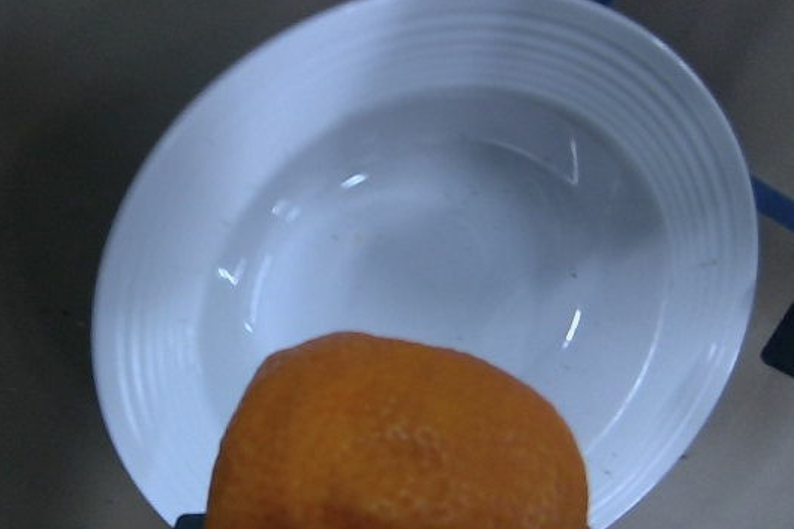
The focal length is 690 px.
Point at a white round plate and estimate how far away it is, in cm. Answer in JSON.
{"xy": [472, 165], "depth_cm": 22.9}
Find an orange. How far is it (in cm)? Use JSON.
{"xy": [399, 495], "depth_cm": 11.8}
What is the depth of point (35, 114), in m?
0.219
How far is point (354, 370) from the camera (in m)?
0.132
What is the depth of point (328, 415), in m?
0.126
